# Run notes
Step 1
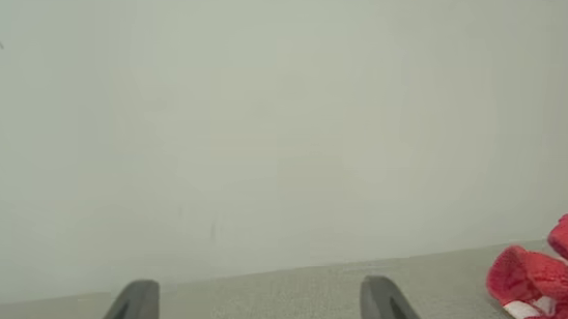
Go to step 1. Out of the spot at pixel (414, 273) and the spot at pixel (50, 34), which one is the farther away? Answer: the spot at pixel (50, 34)
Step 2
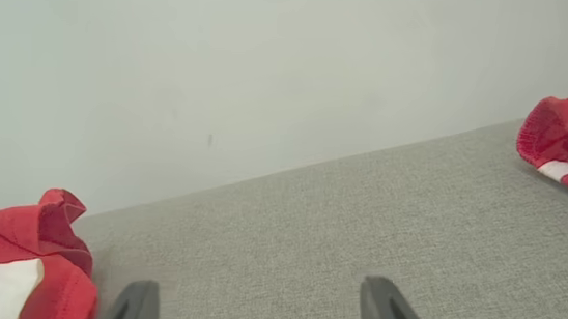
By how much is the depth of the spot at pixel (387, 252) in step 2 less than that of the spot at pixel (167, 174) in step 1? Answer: 34.4 centimetres
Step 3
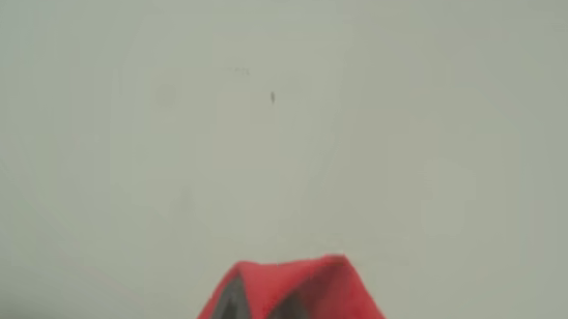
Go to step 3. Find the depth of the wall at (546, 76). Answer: roughly 38.0 centimetres
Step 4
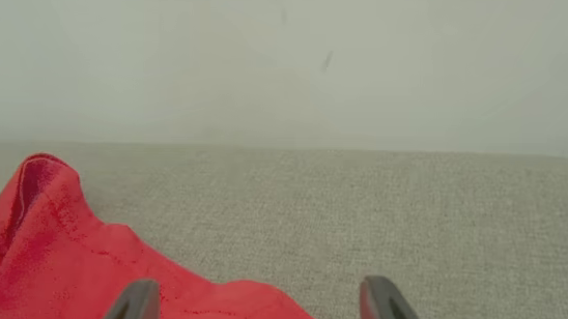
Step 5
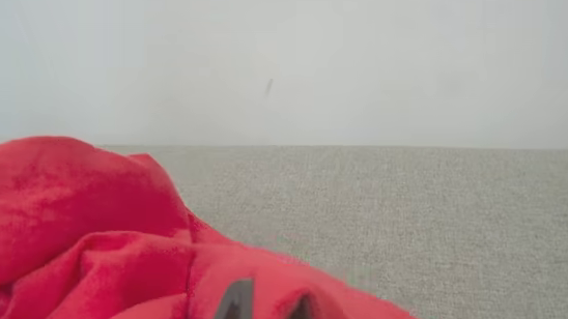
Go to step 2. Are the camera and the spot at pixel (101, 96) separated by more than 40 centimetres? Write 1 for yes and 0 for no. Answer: 1
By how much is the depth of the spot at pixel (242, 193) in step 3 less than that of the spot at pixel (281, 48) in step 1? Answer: 9.0 centimetres
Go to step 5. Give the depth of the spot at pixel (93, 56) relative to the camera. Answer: roughly 59.6 centimetres
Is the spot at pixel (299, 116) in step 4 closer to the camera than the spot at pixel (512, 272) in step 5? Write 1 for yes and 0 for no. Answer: 0
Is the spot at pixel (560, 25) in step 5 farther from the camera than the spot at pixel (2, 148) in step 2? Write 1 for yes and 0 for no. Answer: 0
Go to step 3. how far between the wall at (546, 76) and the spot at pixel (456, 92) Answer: roughly 6.2 centimetres
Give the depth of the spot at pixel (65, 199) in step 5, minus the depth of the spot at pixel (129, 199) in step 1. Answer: -44.6 centimetres
